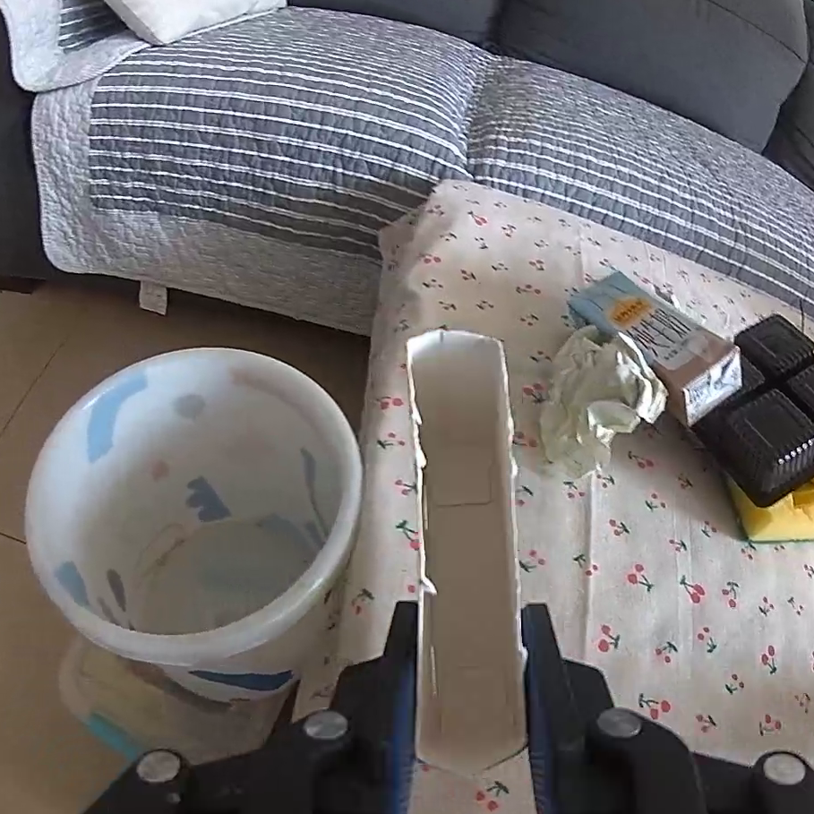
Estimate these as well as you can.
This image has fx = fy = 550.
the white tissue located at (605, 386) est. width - 74 millimeters
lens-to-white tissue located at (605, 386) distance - 279 millimeters
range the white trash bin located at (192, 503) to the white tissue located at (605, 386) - 314 millimeters
